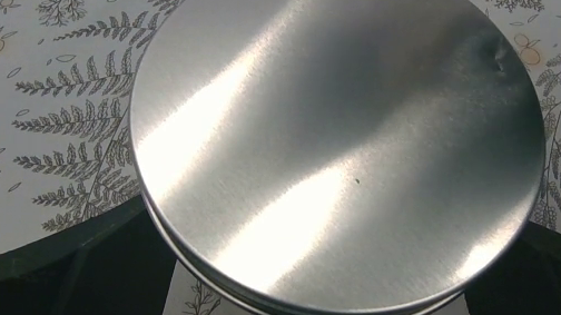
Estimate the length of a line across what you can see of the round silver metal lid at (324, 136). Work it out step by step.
True size ≈ 7.8 cm
Opposite edges: (131, 102), (540, 174)
Size in the image = √((540 − 131)² + (174 − 102)²) = 415 px
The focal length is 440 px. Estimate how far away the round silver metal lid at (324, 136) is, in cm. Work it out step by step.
Depth = focal length × true size / size in the image = 440 × 7.8 / 415 = 8.3 cm
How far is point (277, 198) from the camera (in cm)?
7.5
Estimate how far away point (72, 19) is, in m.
0.212
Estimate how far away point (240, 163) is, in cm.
7.8
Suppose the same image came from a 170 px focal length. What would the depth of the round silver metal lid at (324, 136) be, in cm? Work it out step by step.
Depth = focal length × true size / size in the image = 170 × 7.8 / 415 = 3.2 cm
